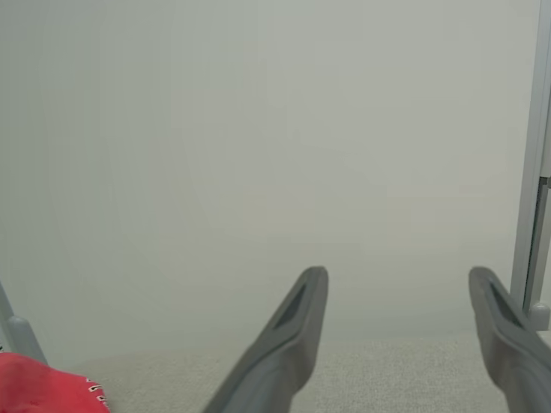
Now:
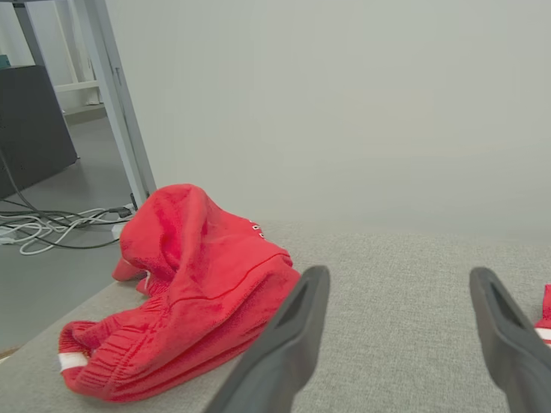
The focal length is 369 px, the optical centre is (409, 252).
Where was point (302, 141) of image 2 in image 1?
[181, 244]
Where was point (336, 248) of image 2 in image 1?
[198, 395]
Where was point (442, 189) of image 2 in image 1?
[341, 277]
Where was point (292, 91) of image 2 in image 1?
[164, 195]
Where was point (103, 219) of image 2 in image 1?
out of view
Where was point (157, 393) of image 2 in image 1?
out of view
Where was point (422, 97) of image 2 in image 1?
[305, 191]
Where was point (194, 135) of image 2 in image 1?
[53, 248]
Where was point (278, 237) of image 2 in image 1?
[130, 387]
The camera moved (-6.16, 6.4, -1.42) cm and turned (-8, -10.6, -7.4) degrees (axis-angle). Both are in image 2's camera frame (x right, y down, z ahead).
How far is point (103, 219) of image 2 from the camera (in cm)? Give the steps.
In image 1: out of view, so can't triangulate
Estimated depth ≈ 121.4 cm
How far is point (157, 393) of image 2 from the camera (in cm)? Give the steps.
In image 1: out of view, so can't triangulate
Estimated depth ≈ 21.9 cm
